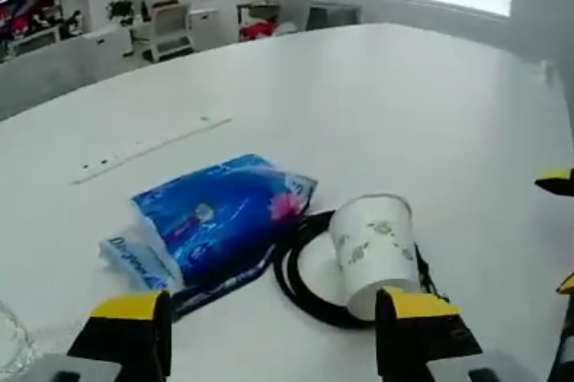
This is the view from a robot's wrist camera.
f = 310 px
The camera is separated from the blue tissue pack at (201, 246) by 23.6cm.
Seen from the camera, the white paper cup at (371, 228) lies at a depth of 22.0cm.
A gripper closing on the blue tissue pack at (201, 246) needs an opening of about 10.8cm.
